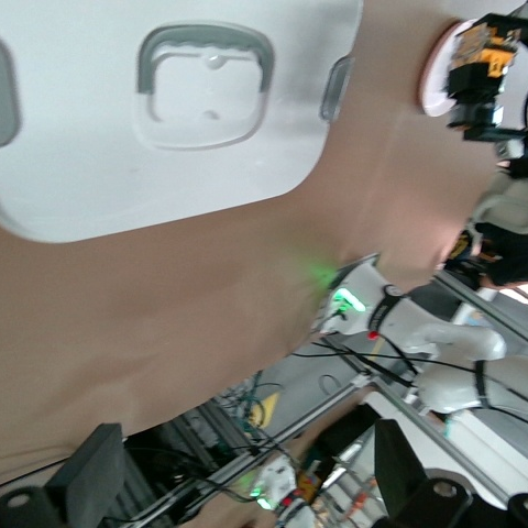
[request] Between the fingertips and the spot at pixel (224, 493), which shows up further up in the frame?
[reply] The fingertips.
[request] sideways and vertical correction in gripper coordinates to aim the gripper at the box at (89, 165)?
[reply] 12.3 cm to the left, then 12.3 cm up.
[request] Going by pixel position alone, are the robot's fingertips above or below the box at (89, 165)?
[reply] Below.
